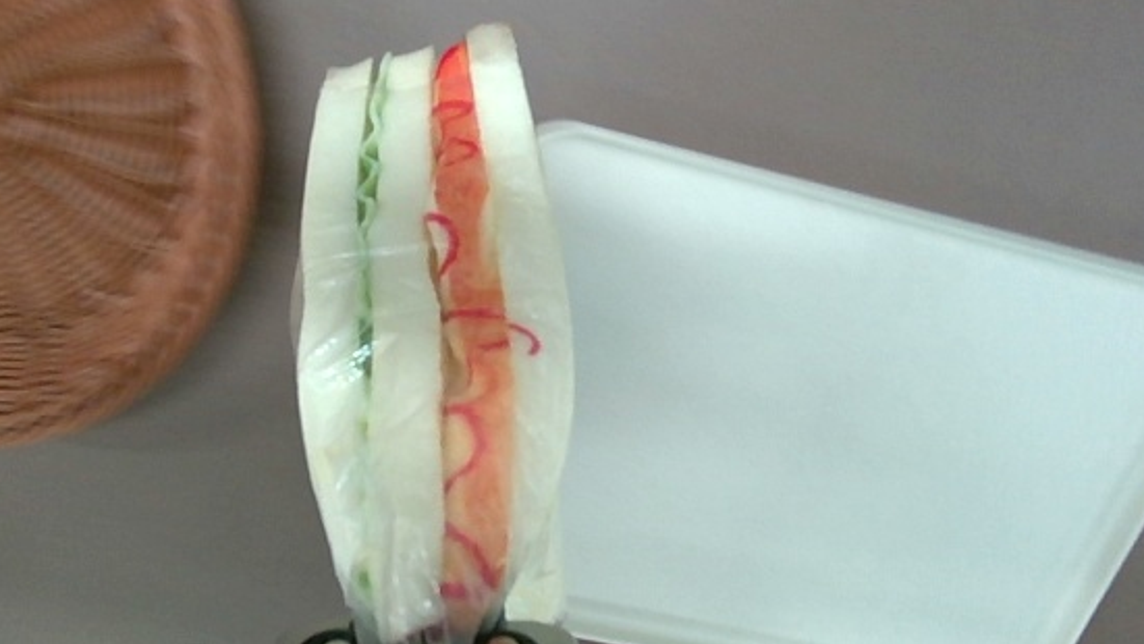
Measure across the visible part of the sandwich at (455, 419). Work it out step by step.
Real span ≈ 4.3 cm
Opposite edges: (302, 427), (571, 414)
Span in the image = sqrt((571 - 302)^2 + (427 - 414)^2) = 269 px
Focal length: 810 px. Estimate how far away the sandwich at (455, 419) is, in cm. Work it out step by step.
Distance = focal length * real span / span in the image = 810 * 4.3 / 269 = 12.9 cm
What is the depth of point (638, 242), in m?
0.38
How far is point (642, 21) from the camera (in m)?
0.35
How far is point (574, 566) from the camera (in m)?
0.44
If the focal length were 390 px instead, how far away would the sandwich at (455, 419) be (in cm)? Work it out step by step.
Distance = focal length * real span / span in the image = 390 * 4.3 / 269 = 6.2 cm
